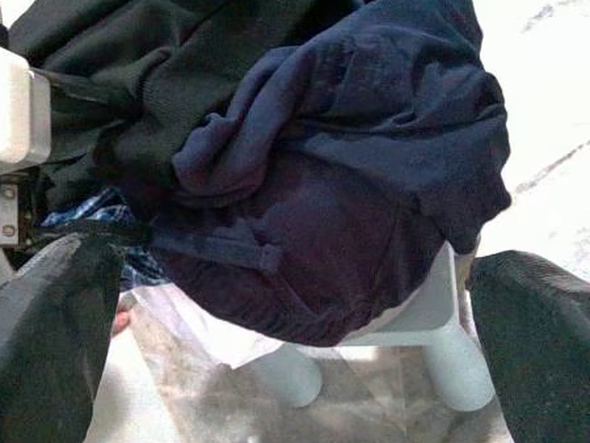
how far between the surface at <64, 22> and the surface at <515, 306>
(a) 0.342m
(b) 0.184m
a
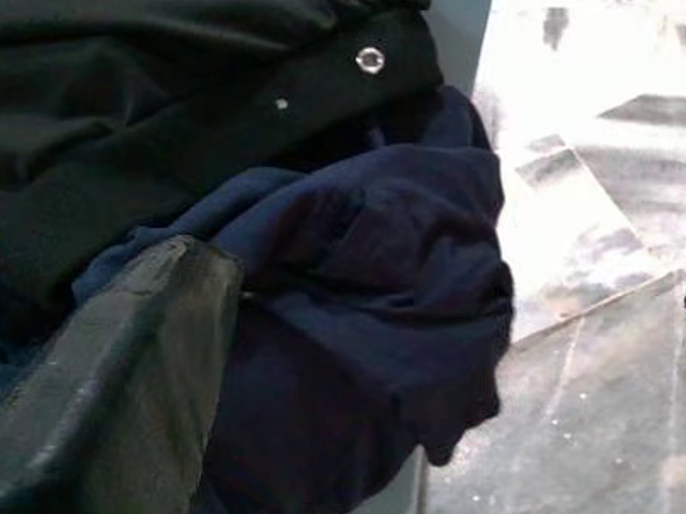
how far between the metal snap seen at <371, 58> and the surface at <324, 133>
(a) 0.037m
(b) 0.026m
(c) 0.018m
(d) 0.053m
d
